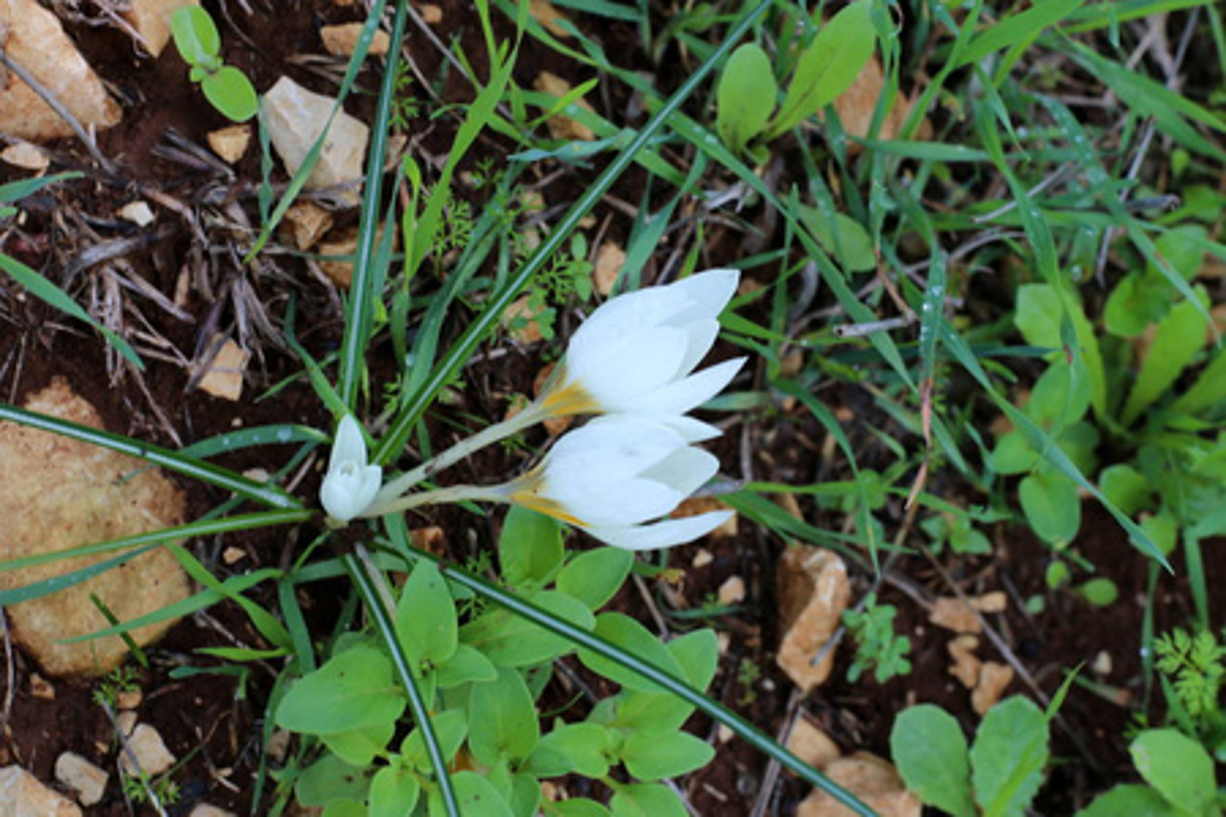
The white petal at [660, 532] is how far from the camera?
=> Roughly 28.5 centimeters from the viewpoint.
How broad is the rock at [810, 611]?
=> I'd put it at 1.3 centimeters.
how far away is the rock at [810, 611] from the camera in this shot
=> Roughly 36.7 centimeters from the viewpoint.
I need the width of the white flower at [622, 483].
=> It measures about 2.0 centimeters.
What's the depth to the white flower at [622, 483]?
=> Roughly 27.4 centimeters from the viewpoint.
